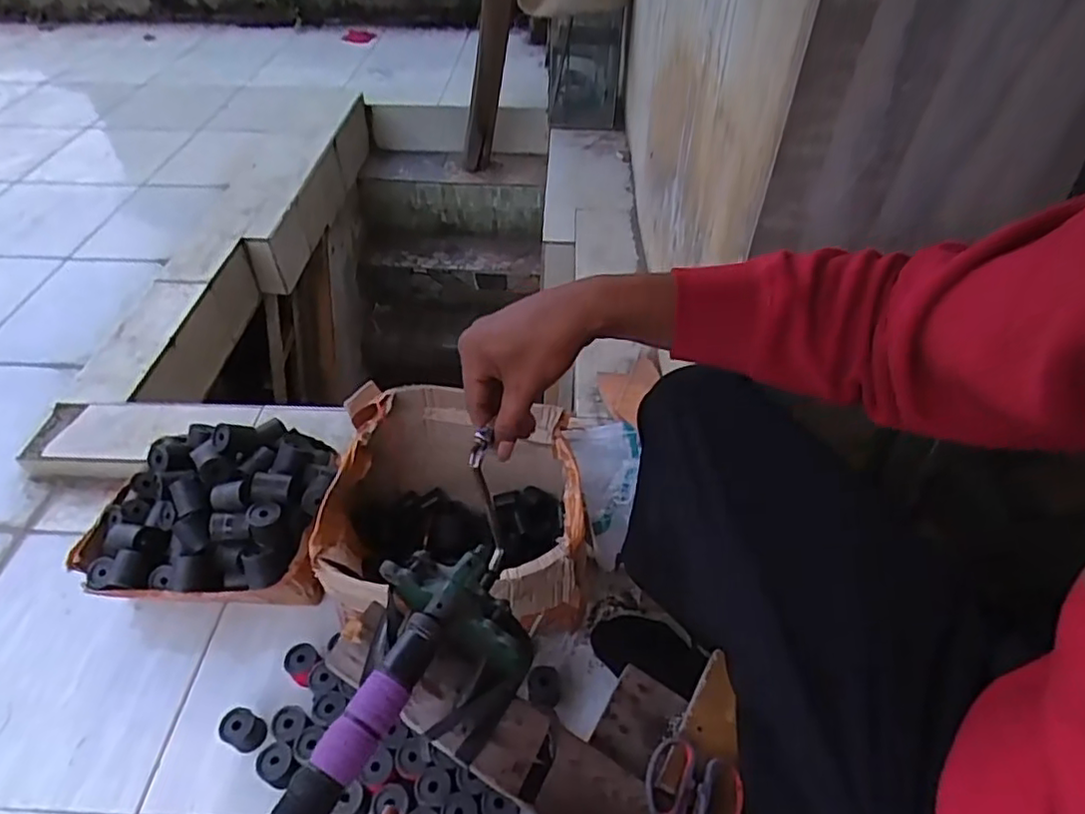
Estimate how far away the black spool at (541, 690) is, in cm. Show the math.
Edge pixels: (544, 665), (544, 707)
Physical span ≈ 5.9 cm
Span in the image = 707 - 665 = 42 px
Focal length ≈ 640 px
Distance from the camera = focal length × physical span / span in the image = 640 × 5.9 / 42 = 89.9 cm
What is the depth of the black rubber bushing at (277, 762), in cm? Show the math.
Edge pixels: (289, 746), (265, 782)
Physical span ≈ 5.6 cm
Span in the image = √((289 - 265)² + (782 - 746)²) = 43 px
Distance from the camera = focal length × physical span / span in the image = 640 × 5.6 / 43 = 83.3 cm
